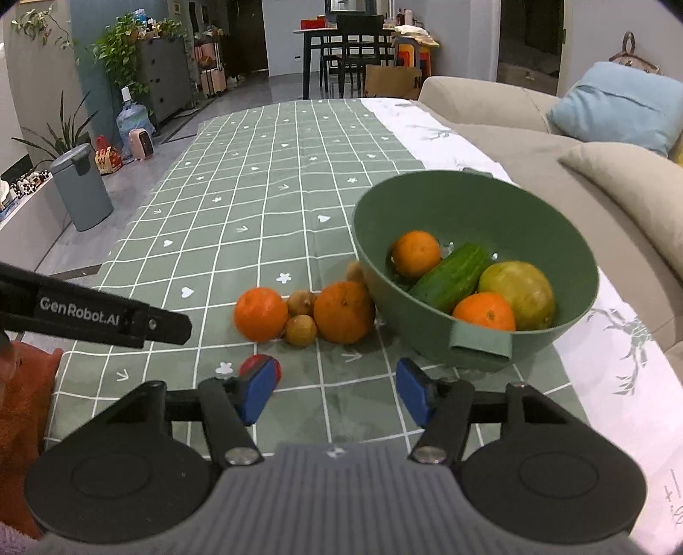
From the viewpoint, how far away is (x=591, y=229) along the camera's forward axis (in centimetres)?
35.4

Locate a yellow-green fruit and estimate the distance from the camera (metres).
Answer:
(517,294), 0.201 metres

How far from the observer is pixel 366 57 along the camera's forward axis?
2465 millimetres

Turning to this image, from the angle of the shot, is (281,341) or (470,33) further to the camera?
(470,33)

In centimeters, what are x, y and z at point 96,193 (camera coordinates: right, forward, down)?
(-119.8, 120.9, -47.1)

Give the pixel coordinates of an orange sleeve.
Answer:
[25, 397]

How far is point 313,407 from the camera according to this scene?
20.9cm

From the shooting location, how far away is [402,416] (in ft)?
0.66

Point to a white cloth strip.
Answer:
(618, 341)

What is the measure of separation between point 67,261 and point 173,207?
1.17 meters

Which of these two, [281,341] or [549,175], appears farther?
[549,175]

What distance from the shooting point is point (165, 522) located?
0.04 m

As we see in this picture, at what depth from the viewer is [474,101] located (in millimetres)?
758

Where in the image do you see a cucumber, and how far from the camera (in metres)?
[452,278], 0.222 metres

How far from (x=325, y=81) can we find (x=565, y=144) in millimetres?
3159

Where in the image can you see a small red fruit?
(252, 363)

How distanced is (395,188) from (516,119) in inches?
31.29

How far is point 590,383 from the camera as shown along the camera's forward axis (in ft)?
0.65

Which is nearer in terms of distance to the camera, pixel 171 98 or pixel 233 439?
pixel 233 439

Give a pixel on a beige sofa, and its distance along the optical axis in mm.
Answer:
[598,179], 413 mm

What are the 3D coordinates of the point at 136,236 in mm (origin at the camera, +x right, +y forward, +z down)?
(-277, 378, -72)

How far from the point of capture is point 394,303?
18.5cm

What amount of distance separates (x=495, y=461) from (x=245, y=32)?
233.77 inches
